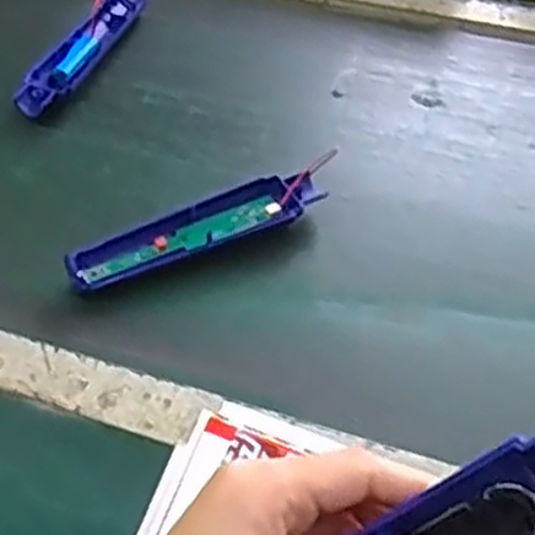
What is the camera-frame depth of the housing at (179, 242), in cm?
56.5
